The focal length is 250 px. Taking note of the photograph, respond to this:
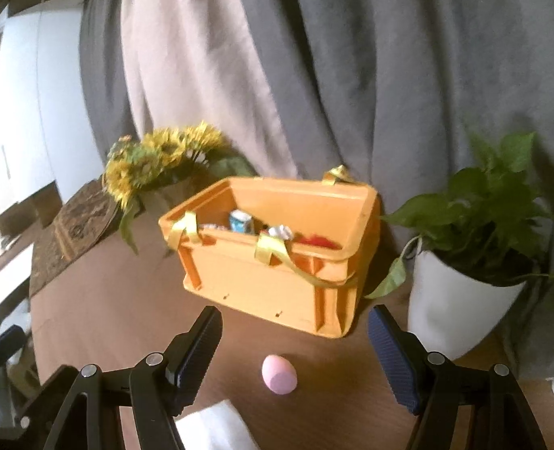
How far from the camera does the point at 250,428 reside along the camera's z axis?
0.202 m

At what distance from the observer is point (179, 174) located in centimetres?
45.7

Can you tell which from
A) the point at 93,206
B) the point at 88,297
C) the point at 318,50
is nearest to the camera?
the point at 318,50

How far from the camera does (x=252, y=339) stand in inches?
12.39

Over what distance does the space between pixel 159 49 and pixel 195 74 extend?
0.143m

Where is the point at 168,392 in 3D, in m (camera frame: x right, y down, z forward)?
(-0.036, 0.052, 0.060)

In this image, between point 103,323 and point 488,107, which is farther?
point 103,323

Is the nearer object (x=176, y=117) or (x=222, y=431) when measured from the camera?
(x=222, y=431)

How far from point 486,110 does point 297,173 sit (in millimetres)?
391

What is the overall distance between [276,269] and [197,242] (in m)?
0.109

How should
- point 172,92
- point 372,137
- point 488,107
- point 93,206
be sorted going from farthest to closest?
point 93,206, point 172,92, point 372,137, point 488,107

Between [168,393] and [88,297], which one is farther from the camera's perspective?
[88,297]

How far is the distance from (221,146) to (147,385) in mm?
491

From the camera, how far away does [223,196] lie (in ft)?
1.517

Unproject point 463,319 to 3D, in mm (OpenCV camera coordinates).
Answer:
(181, 89, 179)

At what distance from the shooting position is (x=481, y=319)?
16.7 cm

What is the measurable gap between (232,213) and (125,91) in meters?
0.637

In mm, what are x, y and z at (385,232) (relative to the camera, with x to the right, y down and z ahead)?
(175, 10, 375)

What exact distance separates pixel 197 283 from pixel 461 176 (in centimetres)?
38.9

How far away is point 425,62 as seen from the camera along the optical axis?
20.2 cm

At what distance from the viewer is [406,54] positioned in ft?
0.668

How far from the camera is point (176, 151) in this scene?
41.3 cm

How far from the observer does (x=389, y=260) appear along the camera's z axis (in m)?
0.420
